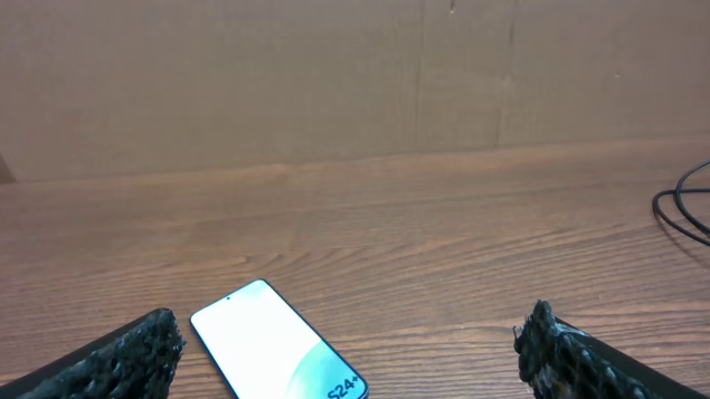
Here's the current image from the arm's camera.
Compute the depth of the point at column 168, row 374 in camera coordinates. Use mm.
It's roughly 91 mm from the lens.
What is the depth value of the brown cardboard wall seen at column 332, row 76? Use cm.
Depth: 56.6 cm.
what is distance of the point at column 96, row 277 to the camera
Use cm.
Approximately 37.7 cm.
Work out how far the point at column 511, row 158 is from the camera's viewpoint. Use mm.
Depth: 595 mm.
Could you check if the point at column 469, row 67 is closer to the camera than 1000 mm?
Yep.
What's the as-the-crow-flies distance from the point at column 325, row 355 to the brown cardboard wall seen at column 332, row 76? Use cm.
That's roughly 42.6 cm.
